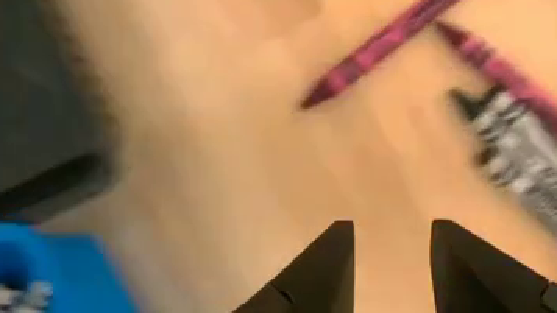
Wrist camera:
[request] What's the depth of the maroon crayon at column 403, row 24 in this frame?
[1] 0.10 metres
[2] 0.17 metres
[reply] [2] 0.17 metres
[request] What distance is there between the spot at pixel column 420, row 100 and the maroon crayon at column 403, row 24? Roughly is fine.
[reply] 0.03 metres.
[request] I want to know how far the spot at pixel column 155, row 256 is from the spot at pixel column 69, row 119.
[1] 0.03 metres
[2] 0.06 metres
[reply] [2] 0.06 metres
